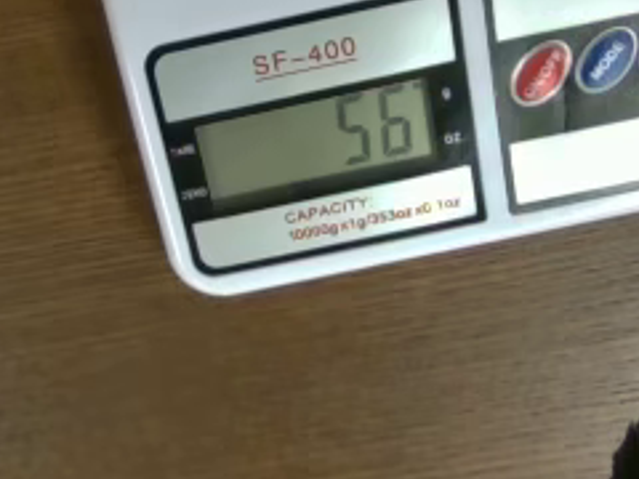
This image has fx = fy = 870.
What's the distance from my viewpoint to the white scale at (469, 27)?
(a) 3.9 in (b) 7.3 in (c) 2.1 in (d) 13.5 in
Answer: b
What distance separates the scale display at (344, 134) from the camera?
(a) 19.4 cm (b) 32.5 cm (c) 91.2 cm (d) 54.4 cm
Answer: a
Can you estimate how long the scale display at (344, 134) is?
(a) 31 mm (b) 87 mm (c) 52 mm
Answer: c
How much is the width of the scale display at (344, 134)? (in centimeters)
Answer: 1.8 cm.
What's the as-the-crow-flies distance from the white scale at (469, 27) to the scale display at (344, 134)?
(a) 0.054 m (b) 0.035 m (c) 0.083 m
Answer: b
